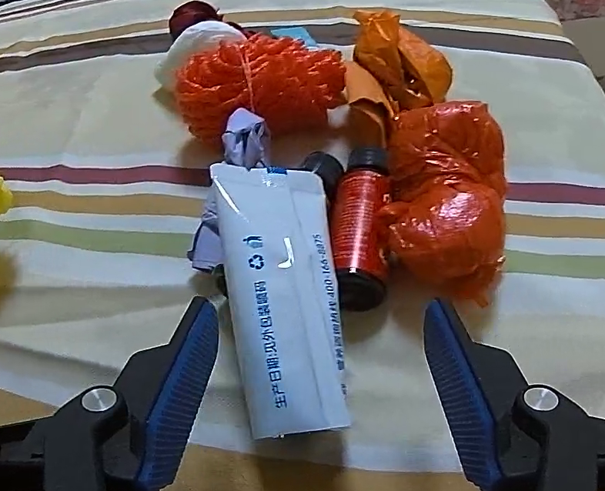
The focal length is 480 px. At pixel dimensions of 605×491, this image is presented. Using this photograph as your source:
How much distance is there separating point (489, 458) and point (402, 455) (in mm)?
74

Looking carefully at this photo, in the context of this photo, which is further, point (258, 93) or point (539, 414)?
point (258, 93)

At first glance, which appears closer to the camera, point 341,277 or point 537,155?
point 341,277

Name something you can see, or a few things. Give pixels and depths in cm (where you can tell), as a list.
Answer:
- purple paper scrap [245,145]: 19.1 cm
- white tube [279,295]: 13.8 cm
- table [52,95]: 29.4 cm
- orange foam net [260,87]
- crumpled orange plastic bag [445,195]: 15.8 cm
- small red-labelled bottle [360,225]: 16.8 cm

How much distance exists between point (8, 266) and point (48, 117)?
0.413 ft

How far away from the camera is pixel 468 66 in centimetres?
26.7

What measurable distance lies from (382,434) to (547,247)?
104 millimetres

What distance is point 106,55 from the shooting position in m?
0.321

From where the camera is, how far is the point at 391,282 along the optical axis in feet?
0.581

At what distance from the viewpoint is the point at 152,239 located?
20.0 cm

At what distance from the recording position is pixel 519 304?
0.165 meters

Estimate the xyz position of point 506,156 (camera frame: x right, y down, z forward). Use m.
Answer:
(0.100, -0.042, 0.214)

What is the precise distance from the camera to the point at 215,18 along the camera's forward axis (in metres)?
0.293

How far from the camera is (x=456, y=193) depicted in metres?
0.157

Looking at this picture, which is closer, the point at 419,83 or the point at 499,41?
the point at 419,83

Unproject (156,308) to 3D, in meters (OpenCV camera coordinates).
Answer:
(-0.057, 0.025, 0.178)

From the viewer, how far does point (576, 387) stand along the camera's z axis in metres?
0.143

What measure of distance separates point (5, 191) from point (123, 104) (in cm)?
11.5
